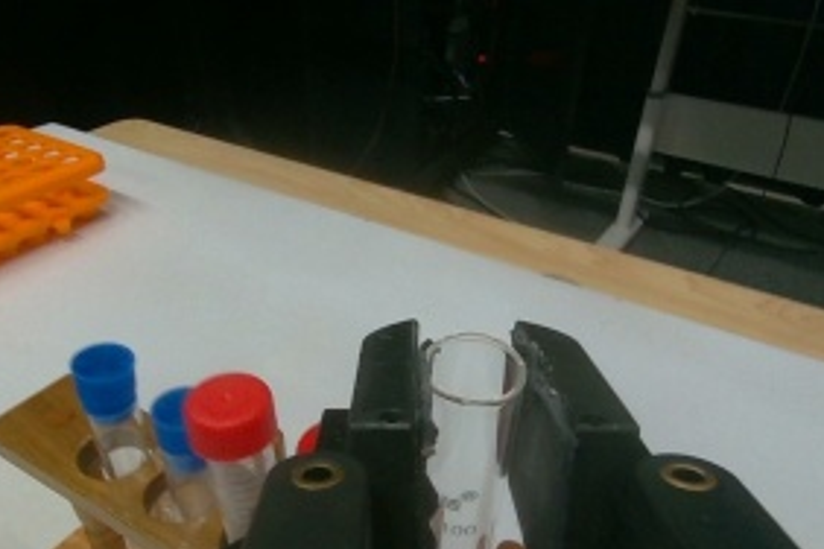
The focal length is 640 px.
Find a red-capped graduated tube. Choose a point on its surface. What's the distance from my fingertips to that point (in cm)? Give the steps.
Where the fingertips would meet: at (452, 381), depth ≈ 11.2 cm
Red-capped graduated tube: at (229, 404), depth ≈ 14.7 cm
Forward = object depth - fingertip depth = 14.7 - 11.2 = 3.5 cm
Right of the fingertips ≈ -4.9 cm
Down from the fingertips ≈ 0.8 cm
Total distance = √(forward² + right² + down²) = √(3.5² + (-4.9)² + 0.8²) = 6.1 cm
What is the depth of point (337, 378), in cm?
35.3
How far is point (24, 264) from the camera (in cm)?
44.0
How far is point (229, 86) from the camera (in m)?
1.69
